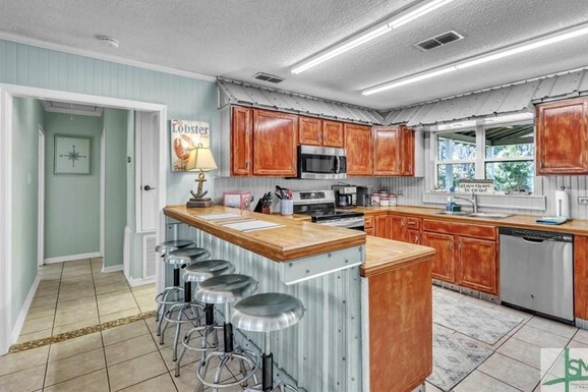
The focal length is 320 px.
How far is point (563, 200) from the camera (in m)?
3.69
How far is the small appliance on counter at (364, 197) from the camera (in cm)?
551.2
